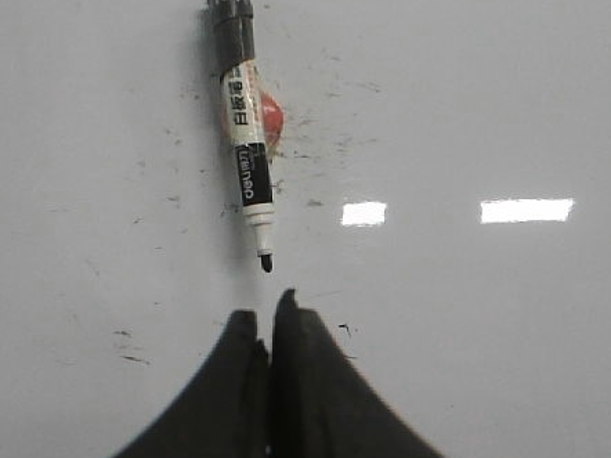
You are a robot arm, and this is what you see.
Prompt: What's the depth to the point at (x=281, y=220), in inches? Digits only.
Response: 13.1

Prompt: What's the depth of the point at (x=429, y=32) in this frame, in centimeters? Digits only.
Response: 34.6

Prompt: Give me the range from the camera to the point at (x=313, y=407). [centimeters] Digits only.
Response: 8.8

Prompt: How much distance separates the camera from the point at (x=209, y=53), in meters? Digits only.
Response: 0.339

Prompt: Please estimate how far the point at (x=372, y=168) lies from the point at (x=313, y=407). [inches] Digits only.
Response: 10.2

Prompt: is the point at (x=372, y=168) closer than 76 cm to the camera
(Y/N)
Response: Y

